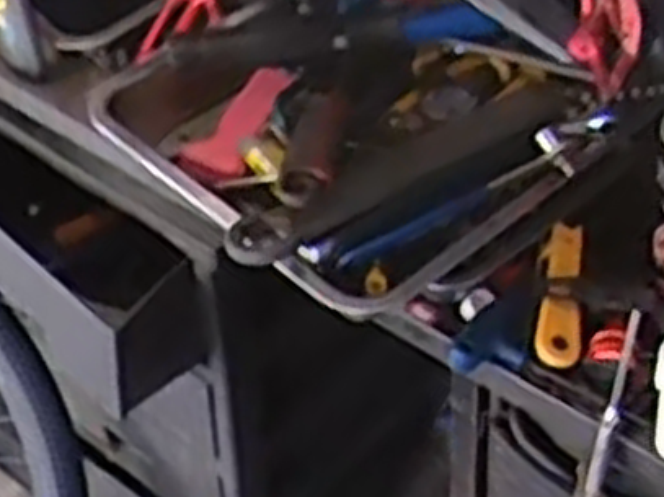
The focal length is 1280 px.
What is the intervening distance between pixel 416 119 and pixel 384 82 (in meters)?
0.041

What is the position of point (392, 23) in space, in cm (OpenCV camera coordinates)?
(4.5, -16.4, 93.9)

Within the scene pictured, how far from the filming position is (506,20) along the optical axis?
0.941m

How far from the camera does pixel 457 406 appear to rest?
96.8cm

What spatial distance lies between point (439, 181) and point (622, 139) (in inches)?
6.54

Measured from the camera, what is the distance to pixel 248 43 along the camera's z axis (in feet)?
3.044

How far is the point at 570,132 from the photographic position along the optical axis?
91.5 centimetres

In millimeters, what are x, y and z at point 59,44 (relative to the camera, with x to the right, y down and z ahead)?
(-234, -175, 1127)

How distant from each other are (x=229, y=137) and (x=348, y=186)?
125 millimetres

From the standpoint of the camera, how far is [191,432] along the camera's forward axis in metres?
1.330

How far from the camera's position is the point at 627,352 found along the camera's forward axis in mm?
785

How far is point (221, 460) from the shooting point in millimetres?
1309

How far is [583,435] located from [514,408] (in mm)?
51

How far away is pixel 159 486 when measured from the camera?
146.8 cm

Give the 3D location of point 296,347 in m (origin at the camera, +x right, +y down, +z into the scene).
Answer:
(-0.040, 0.115, 1.465)

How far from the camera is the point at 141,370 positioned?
4.286ft
